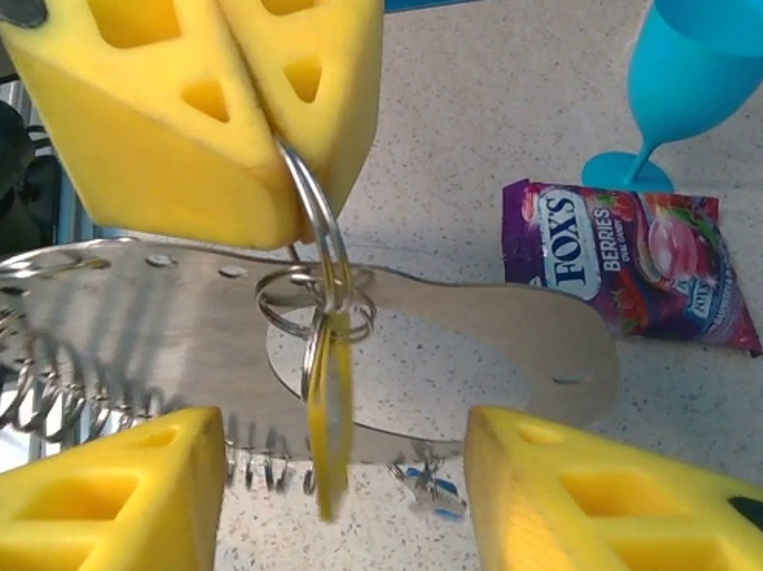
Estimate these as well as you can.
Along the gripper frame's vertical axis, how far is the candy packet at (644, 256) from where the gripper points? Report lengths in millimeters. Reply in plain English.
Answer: For the arm to point straight at the candy packet at (644, 256), its up/down shift in the tool frame is 142 mm down.
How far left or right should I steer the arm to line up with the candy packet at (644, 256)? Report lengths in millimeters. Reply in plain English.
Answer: The left/right gap between the gripper fingers and the candy packet at (644, 256) measures 214 mm to the right.
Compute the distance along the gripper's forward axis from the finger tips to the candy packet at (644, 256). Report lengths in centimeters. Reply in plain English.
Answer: The forward offset of the candy packet at (644, 256) from the gripper's fingertips along the gripper's axis is 29.7 cm.
